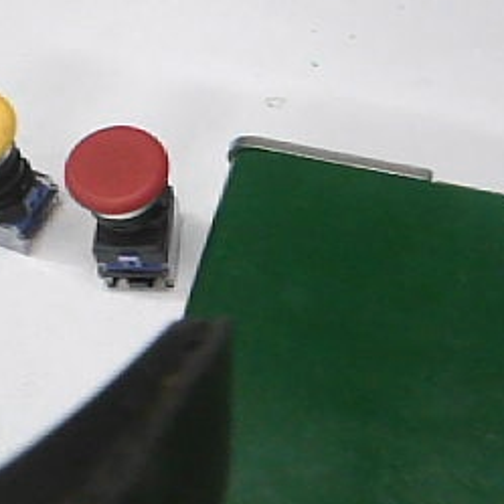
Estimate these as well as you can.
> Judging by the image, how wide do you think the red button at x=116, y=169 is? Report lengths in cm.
3.7 centimeters.
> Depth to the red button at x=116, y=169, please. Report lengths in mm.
373 millimeters.
